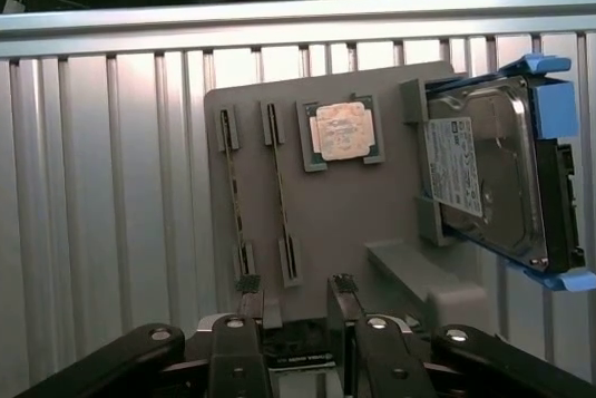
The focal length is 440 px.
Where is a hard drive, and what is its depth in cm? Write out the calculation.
Pixel: (500, 183)
Edge pixels: (495, 78), (509, 259)
Apparent size = √((509 - 495)² + (259 - 78)²) = 182 px
Actual size ≈ 10.2 cm
Depth = focal length · actual size / apparent size = 440 · 10.2 / 182 = 24.7 cm
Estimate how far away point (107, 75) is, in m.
0.364
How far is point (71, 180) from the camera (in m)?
0.361
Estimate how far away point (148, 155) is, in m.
0.362
